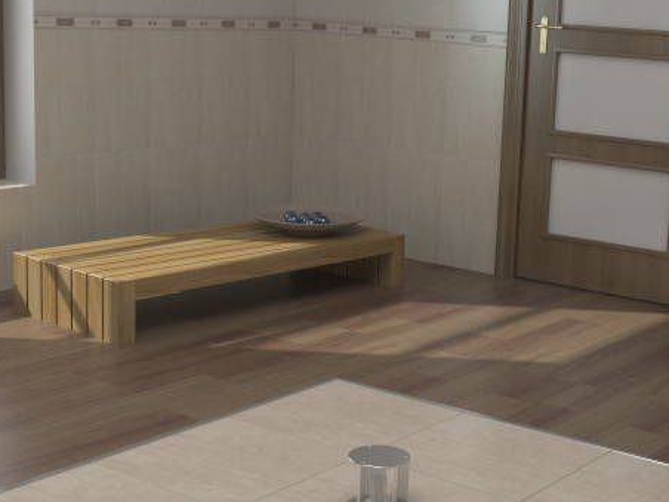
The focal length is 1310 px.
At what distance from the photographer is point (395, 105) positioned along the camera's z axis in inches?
238

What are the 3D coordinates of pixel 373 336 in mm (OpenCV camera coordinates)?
(143, 309, 4750)

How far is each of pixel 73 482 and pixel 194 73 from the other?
9.53ft

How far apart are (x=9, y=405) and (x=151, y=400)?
0.40m

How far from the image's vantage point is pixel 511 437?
12.2ft

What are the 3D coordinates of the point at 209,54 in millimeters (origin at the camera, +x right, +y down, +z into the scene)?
(-552, -880, 5969)

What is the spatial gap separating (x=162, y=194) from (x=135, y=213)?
166mm

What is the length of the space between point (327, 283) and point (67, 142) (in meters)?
1.19

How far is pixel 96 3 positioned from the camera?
215 inches

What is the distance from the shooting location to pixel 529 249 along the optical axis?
5.71 m

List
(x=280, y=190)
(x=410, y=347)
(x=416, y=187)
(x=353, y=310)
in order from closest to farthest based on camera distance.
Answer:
(x=410, y=347) → (x=353, y=310) → (x=416, y=187) → (x=280, y=190)

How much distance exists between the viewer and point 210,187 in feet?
20.0

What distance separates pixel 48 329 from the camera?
475 centimetres

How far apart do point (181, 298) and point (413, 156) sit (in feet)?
4.53

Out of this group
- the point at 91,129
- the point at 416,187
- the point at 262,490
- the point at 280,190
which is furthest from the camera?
the point at 280,190

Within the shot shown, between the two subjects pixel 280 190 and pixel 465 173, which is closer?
pixel 465 173

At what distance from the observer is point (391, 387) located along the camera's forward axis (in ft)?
13.6

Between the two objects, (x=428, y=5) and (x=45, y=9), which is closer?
(x=45, y=9)

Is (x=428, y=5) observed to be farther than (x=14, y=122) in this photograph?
Yes

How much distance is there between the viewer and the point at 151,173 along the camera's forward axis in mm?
5817

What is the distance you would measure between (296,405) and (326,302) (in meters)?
1.30

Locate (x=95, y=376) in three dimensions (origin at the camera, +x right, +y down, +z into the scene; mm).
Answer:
(-737, 392, 4211)

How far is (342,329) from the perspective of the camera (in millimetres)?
4843
